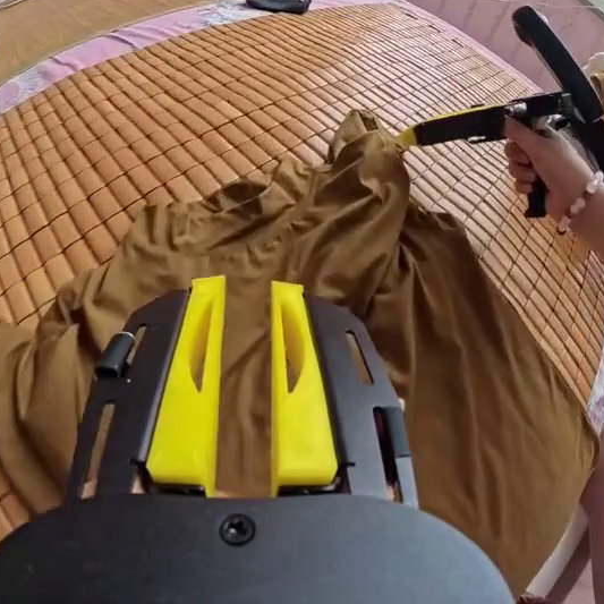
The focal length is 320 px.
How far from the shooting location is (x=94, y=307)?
0.787ft

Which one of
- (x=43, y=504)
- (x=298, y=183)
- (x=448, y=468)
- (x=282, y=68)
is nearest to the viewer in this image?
(x=43, y=504)

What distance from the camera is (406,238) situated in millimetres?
345

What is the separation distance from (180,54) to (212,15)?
22.6 cm

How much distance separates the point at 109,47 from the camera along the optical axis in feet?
1.345

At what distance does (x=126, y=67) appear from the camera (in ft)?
1.276

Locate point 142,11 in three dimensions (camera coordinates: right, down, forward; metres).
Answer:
(-0.344, -0.678, 0.484)

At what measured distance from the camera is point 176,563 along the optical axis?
4.0cm

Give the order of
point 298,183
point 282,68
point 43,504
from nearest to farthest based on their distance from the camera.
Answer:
point 43,504 < point 298,183 < point 282,68

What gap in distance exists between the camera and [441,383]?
0.294 metres

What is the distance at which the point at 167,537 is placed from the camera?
0.144 feet

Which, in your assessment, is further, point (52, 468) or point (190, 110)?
point (190, 110)

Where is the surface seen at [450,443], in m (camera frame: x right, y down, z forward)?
(0.143, 0.133, 0.274)

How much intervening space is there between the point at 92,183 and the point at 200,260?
0.561ft

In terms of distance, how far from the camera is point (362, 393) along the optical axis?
0.271ft

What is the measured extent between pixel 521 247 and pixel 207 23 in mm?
717

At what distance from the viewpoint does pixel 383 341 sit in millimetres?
295

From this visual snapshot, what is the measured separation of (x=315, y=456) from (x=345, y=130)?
15.90 inches

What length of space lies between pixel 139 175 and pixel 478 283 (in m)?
0.402

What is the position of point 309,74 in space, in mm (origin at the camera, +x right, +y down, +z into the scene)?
(26, -379, 455)

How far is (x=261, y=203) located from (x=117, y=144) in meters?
0.207

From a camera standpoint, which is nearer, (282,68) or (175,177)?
(175,177)

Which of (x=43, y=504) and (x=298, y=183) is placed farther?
(x=298, y=183)
